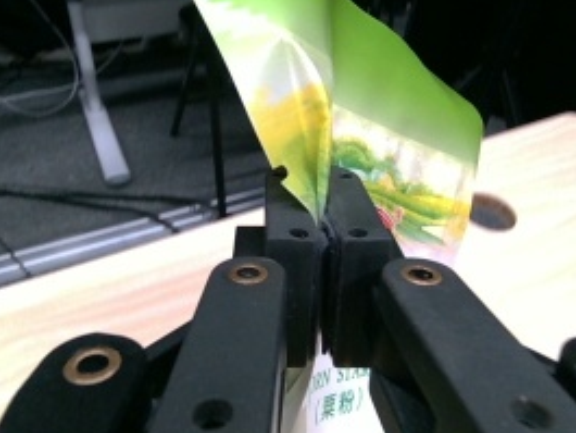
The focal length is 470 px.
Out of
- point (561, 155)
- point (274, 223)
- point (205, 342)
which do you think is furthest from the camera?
point (561, 155)

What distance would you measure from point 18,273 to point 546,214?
1.074 m

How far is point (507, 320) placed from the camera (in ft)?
1.114

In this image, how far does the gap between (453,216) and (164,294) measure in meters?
0.230

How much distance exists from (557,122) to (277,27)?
54.9 centimetres

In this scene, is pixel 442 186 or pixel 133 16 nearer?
pixel 442 186

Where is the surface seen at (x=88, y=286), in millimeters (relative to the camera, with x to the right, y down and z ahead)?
(-140, 48, 327)

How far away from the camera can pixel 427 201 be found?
0.147m

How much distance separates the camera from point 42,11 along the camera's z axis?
155.0cm

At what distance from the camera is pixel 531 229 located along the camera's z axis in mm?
410

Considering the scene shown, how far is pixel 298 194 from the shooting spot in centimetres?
10.0

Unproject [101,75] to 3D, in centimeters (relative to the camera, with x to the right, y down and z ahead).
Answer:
(-69.4, -52.5, 171.3)

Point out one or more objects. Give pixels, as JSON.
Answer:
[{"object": "green bag", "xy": [337, 105]}]

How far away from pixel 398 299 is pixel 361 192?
3.6 centimetres

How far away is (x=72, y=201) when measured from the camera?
1241 millimetres

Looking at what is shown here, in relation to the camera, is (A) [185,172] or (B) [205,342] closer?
(B) [205,342]

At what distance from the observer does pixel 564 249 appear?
15.61 inches

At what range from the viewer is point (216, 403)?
2.06 inches
